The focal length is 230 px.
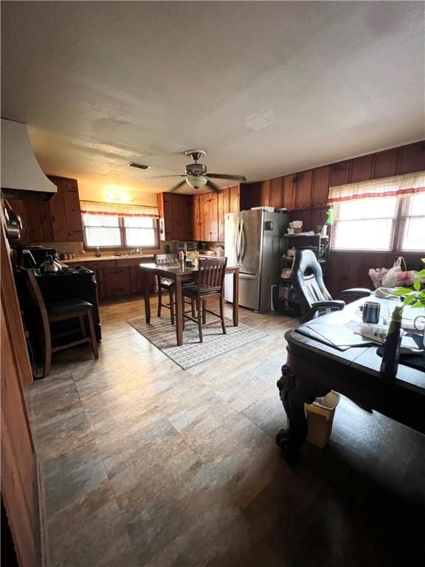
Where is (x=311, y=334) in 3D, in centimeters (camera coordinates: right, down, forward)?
(51, 26, 117)

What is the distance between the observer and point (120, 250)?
5262mm

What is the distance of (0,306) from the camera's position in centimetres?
86

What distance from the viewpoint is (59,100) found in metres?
1.82

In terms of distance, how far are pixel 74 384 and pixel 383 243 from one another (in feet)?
12.9

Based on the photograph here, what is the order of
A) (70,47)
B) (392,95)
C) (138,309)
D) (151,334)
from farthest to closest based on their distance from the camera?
1. (138,309)
2. (151,334)
3. (392,95)
4. (70,47)

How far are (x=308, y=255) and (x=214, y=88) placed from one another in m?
1.56

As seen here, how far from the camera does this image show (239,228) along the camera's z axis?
397 cm

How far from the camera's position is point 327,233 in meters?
3.56

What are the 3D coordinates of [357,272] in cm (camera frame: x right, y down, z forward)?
(211, -17, 331)

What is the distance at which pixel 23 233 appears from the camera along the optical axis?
12.3 feet

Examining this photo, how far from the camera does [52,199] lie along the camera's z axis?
3979 mm

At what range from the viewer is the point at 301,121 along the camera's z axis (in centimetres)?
217

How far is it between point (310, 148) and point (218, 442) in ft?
10.7

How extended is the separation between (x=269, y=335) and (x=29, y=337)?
2776 millimetres

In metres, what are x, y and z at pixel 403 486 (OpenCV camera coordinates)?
(0.99, 1.06, 1.18)

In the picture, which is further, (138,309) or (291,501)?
(138,309)

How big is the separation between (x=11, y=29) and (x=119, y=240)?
4221mm

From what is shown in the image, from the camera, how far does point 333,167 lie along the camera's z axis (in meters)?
3.39

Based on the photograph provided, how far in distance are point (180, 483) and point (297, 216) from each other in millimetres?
3881

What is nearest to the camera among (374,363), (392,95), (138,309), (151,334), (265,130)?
(374,363)

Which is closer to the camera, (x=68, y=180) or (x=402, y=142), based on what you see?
(x=402, y=142)

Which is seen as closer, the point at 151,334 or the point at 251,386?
the point at 251,386
